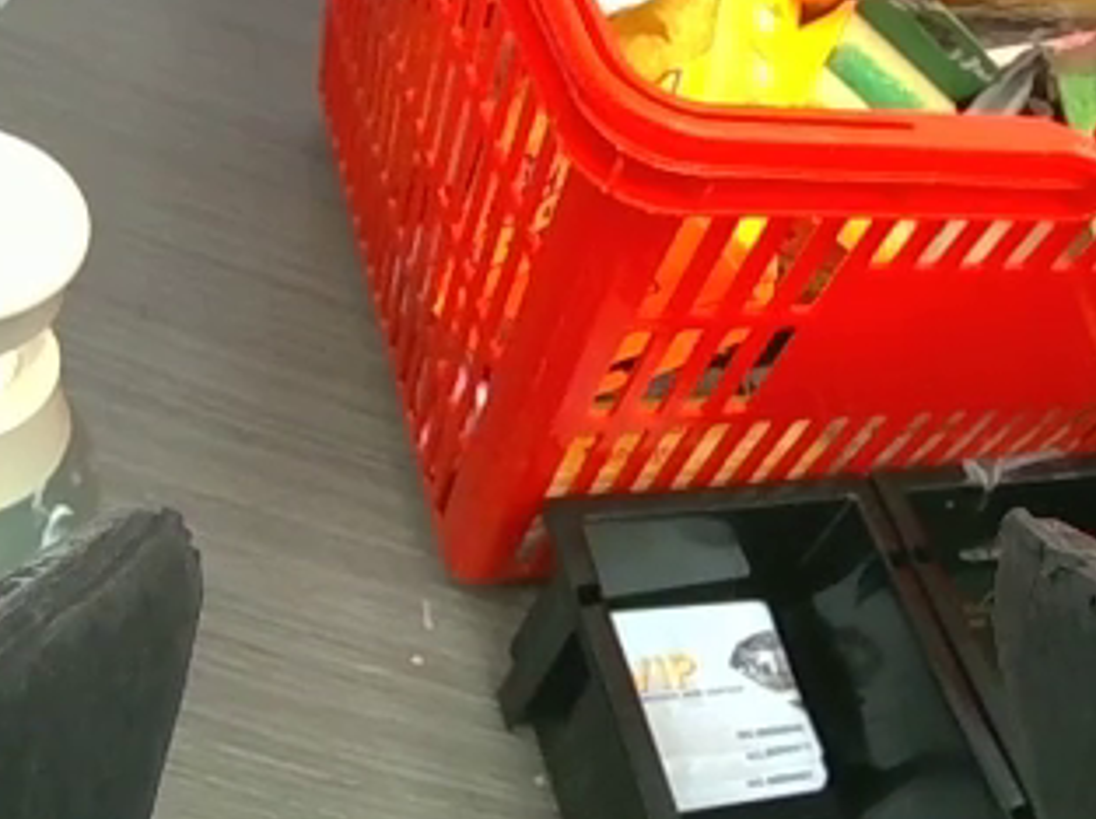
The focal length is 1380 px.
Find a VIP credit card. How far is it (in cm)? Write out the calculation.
Pixel: (733, 733)
Opposite edges: (688, 606), (757, 801)
Apparent span = √((757 − 688)² + (801 − 606)²) = 207 px
Real span ≈ 6.8 cm
Depth = focal length × real span ÷ apparent span = 1380 × 6.8 ÷ 207 = 45.3 cm
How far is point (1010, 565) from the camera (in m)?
0.143
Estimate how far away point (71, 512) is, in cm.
30.1
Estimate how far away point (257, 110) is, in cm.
59.0
